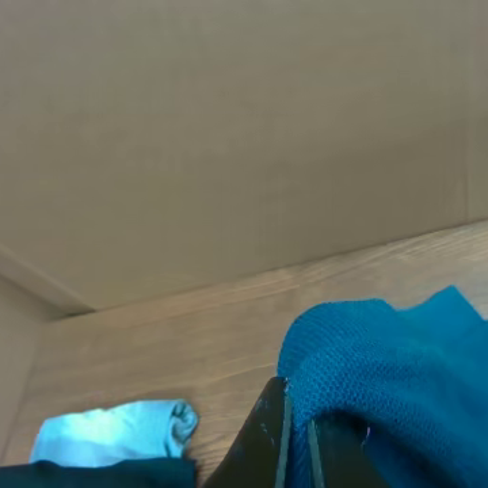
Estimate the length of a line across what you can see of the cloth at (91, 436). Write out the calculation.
Real size ≈ 23.8 cm
Edge pixels: (35, 444), (195, 424)
Size in the image = √((195 - 35)² + (444 - 424)²) = 161 px
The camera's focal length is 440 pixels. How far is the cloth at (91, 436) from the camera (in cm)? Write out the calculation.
Depth = focal length × real size / size in the image = 440 × 23.8 / 161 = 65.0 cm
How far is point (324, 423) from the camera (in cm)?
7.1
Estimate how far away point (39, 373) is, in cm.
77.7
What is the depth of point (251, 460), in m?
0.060
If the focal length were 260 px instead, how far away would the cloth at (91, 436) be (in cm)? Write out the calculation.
Depth = focal length × real size / size in the image = 260 × 23.8 / 161 = 38.4 cm
